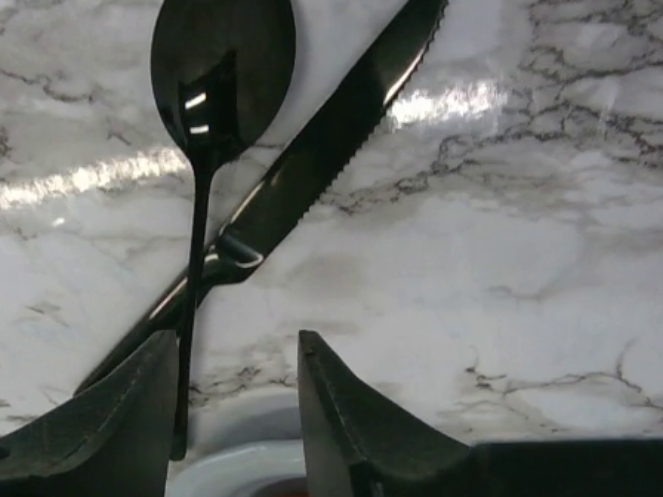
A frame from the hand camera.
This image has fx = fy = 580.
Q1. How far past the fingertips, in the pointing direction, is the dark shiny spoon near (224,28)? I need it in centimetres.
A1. 6.9

